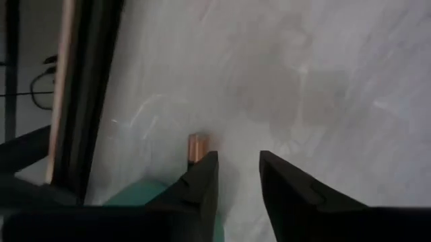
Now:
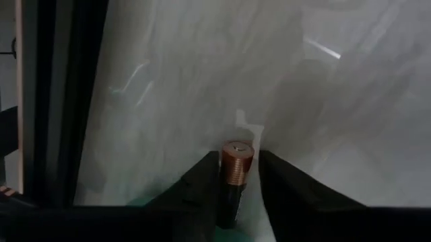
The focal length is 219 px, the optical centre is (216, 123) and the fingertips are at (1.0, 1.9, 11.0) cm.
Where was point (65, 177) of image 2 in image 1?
[81, 173]
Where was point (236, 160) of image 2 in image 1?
[196, 144]
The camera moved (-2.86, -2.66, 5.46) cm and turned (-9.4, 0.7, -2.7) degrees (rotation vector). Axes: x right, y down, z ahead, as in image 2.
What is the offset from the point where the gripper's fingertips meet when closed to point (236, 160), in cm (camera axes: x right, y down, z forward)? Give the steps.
Match in image 1: (196, 144)
Lens distortion: small
Without the rotation = (196, 144) rotated by (9.4, -0.7, 2.7) degrees = (193, 107)
Shift in y = 107 − 160 = -53 px
Pixels from centre = 107 − 123 = -16 px
Depth = (focal length × move down − pixels from centre × move ahead) / shift = (219 × (-2.66) − (-16) × 5.46) / (-53) = (-582.54 − (-87.36)) / (-53) = -495.18 / (-53) = 9.3 cm
Right of the camera = (x − centre x) × depth / focal length = (236 − 216) × 9.3 / 219 = 0.8 cm
Down from the camera = (y − centre y) × depth / focal length = (160 − 123) × 9.3 / 219 = 1.6 cm
Offset = (right, down, depth) − fingertips = (0.8, 1.6, 9.3) − (1.0, 1.9, 11.0) = (-0.2, -0.3, -1.7) cm
Between the fingers? yes
